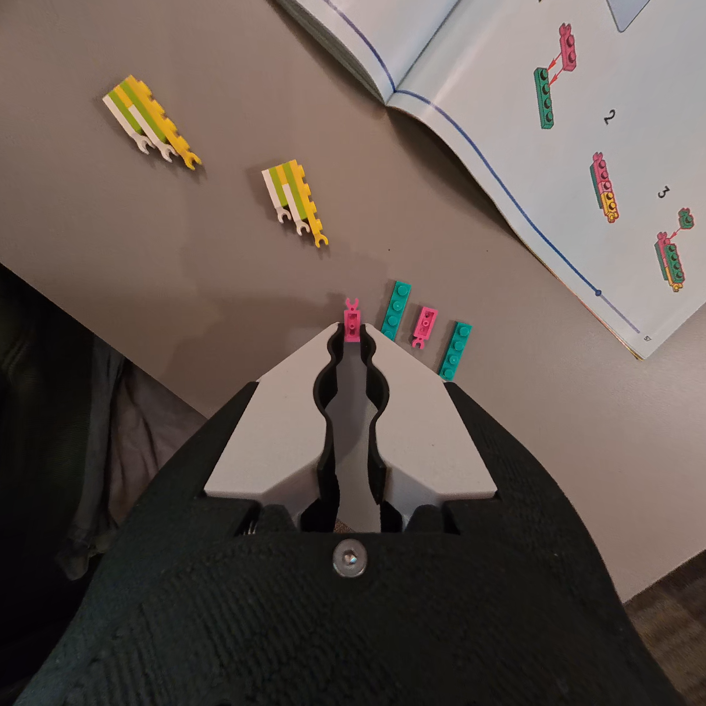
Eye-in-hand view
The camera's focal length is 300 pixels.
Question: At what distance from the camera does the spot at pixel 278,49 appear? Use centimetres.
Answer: 12.7

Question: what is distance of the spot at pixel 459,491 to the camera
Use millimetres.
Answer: 64

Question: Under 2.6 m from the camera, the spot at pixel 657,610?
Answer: yes

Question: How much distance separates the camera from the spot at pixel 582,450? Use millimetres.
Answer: 181

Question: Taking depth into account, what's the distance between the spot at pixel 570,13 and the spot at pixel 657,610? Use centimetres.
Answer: 186.3

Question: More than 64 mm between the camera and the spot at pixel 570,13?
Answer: yes

